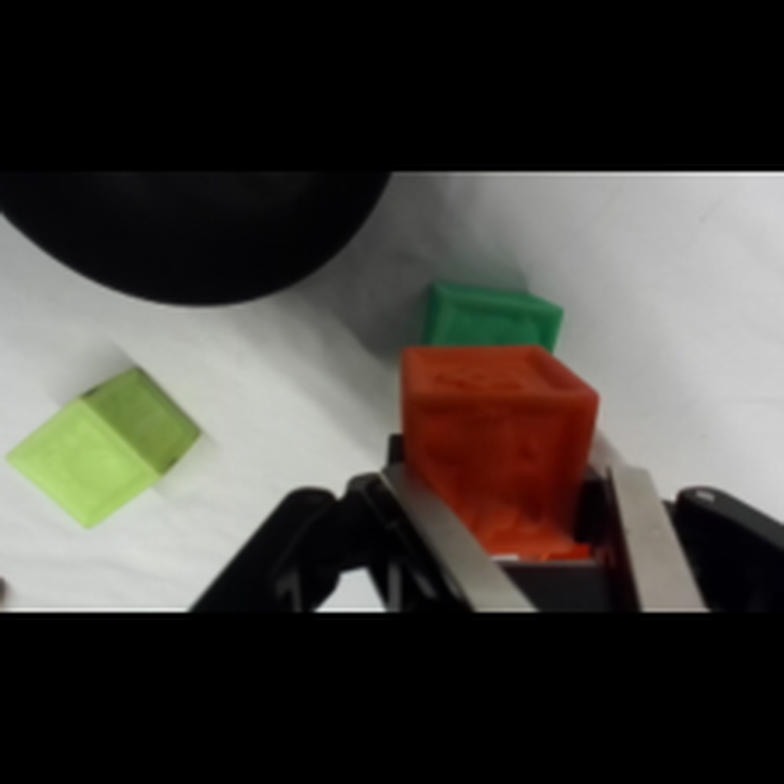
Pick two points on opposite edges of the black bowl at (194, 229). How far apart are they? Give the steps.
Real size ~ 12.3 cm
Opposite edges: (33, 238), (348, 238)
Size in pixels = 348 - 33 = 315 px
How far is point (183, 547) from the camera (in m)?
0.288
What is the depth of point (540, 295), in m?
0.236
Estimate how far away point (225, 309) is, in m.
0.238
